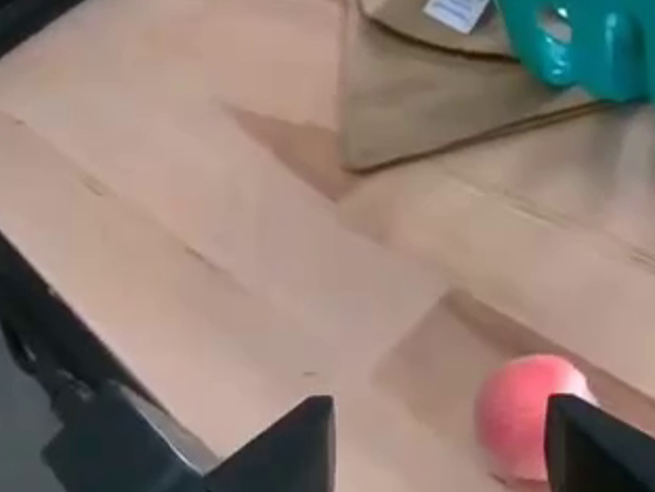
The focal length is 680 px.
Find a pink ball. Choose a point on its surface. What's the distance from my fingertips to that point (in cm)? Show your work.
Where the fingertips would meet: pixel (450, 423), depth ≈ 10.9 cm
Pink ball: pixel (536, 377), depth ≈ 17.0 cm
Forward = object depth - fingertip depth = 17.0 - 10.9 = 6.1 cm
Right of the fingertips ≈ 2.7 cm
Down from the fingertips ≈ -0.1 cm
Distance = √(forward² + right² + down²) = √(6.1² + 2.7² + (-0.1)²) = 6.7 cm
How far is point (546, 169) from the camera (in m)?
0.252
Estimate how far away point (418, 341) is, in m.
0.222
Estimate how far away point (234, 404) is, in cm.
22.9
